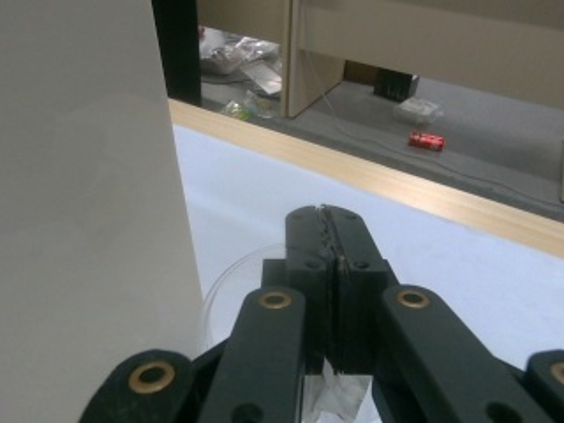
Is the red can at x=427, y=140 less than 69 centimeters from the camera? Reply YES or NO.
NO
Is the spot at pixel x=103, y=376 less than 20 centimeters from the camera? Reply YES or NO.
YES
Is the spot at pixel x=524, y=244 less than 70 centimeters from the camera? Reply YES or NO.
YES
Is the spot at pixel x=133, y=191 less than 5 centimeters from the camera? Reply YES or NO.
NO
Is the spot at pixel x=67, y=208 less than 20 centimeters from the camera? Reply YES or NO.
YES
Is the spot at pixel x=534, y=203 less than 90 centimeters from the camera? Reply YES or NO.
NO
